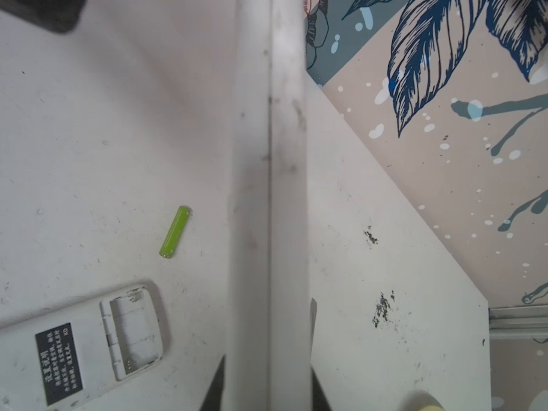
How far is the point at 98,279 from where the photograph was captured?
20.3 cm

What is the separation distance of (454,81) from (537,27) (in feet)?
0.296

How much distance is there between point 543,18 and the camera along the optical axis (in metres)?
0.332

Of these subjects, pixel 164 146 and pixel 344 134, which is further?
pixel 344 134

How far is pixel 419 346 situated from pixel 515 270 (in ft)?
0.919

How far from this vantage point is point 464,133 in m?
0.439

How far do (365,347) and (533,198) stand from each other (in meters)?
0.350

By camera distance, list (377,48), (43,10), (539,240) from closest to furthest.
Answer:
(43,10) → (377,48) → (539,240)

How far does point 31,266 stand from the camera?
0.600ft

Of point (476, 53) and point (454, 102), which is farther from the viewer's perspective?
point (454, 102)

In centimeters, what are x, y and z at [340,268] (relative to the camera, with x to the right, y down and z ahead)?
(8.2, 7.3, 36.1)

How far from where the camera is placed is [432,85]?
41.8 centimetres

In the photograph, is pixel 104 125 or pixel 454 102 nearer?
pixel 104 125

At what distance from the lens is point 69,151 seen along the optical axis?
216 millimetres

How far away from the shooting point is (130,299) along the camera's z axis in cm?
20.3

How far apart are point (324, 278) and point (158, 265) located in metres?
0.190

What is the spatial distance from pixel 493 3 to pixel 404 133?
178mm

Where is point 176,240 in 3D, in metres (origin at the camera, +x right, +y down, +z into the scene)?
(-0.082, 0.027, 0.239)

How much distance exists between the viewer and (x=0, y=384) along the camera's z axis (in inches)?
5.82

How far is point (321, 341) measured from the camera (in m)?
0.309

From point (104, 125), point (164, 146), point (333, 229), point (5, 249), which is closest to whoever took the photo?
point (5, 249)

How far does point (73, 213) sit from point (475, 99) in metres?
0.491

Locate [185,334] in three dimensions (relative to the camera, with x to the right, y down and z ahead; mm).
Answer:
(-71, 96, 228)
